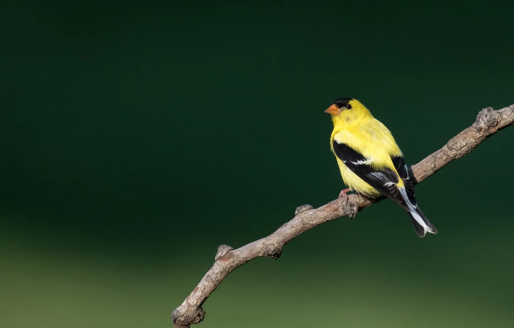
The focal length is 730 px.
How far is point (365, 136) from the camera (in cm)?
53.9
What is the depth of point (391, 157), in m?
0.517
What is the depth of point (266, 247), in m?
0.451
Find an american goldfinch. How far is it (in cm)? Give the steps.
Position in the image: (372, 159)
Edge pixels: (332, 102), (424, 234)
Size in pixels = √((424 - 332)² + (234 - 102)²) = 161 px
Real size ≈ 11.5 cm
Distance = focal length · real size / size in pixels = 730 · 11.5 / 161 = 52.1 cm
